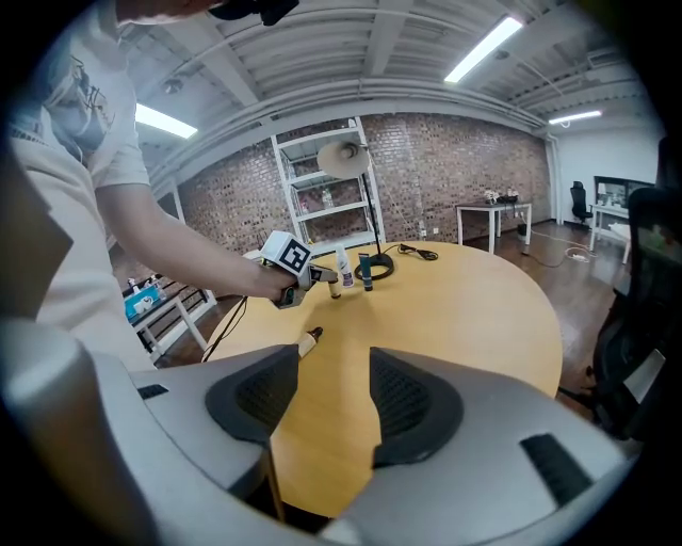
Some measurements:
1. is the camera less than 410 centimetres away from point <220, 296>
Yes
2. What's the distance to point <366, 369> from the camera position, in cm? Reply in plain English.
Looking through the camera, point <366, 369> is about 22.9 centimetres away.
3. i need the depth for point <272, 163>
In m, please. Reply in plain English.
Seen from the camera, point <272, 163> lies at a depth of 2.135 metres.
